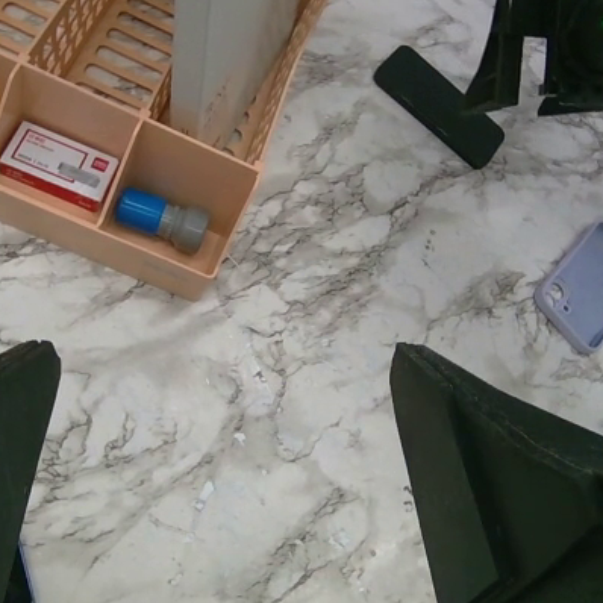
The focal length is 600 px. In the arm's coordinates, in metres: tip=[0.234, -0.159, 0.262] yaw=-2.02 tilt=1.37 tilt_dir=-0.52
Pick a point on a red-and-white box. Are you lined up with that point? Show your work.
Red-and-white box: at (70, 170)
Where the gripper would land if it went straight down: (106, 497)
Gap right in the picture ≈ -0.049 m
Gap up in the picture ≈ 0.197 m
Picture right, in the arm's axes = (cos(yaw), sin(yaw)) = (cos(-2.02), sin(-2.02)) = (-0.434, -0.901)
Picture up, in the arm's axes = (-sin(yaw), cos(yaw)) = (0.901, -0.434)
Move = gap right · picture right + gap up · picture up = -0.049 · (-0.434, -0.901) + 0.197 · (0.901, -0.434) = (0.199, -0.041) m
Goal = tip + move = (0.234, -0.159) + (0.199, -0.041) = (0.433, -0.200) m
Length of the move = √(0.199² + (-0.041)²) = 0.203 m
Lined up (within 0.02 m)? 0.203 ≥ 0.02, so no
